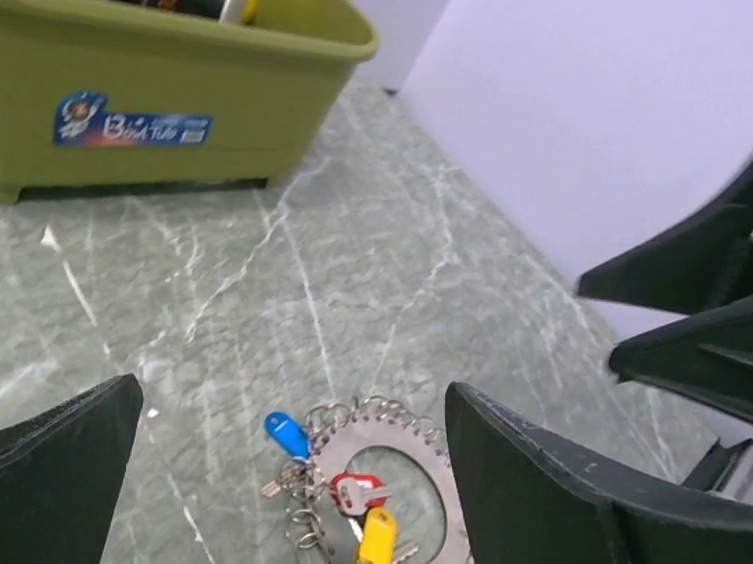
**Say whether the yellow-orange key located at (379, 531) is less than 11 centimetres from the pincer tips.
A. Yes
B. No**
B

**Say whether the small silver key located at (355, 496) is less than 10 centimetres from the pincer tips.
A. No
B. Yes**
A

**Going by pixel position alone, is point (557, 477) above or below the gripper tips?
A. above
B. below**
B

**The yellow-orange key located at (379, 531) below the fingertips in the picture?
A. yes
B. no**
A

